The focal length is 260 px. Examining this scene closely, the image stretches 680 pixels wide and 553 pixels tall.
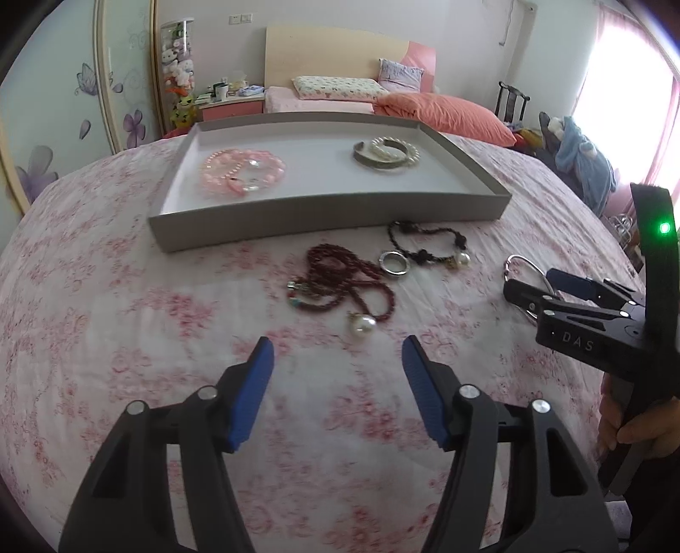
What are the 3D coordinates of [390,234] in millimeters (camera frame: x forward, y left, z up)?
(189, -38, 32)

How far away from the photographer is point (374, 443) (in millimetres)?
108

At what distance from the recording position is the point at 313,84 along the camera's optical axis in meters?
1.40

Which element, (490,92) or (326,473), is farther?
(490,92)

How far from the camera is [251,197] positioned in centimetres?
21.2

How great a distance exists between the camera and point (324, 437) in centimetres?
10.8

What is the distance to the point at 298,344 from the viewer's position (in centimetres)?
13.8

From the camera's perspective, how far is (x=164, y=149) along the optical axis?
11.01 inches

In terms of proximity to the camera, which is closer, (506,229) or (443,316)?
(443,316)

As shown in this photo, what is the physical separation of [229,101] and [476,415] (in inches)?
77.40

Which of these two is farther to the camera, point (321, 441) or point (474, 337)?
point (474, 337)

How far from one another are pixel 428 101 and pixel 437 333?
130.2cm

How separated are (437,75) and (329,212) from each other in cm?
269.2

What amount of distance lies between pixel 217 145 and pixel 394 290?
279 mm

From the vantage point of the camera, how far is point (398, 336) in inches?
5.81

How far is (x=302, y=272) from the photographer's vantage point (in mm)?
170

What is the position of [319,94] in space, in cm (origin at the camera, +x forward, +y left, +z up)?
(139.6, 12.4, 119.3)

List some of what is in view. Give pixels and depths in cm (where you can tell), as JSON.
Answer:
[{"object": "silver ring", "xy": [393, 263]}, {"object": "grey tray", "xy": [323, 220], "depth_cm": 18.5}, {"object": "nightstand", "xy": [232, 104], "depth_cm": 138.9}, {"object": "dark red bead necklace", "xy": [340, 280]}, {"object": "wardrobe", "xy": [64, 118]}, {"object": "black bead bracelet", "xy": [429, 244]}]
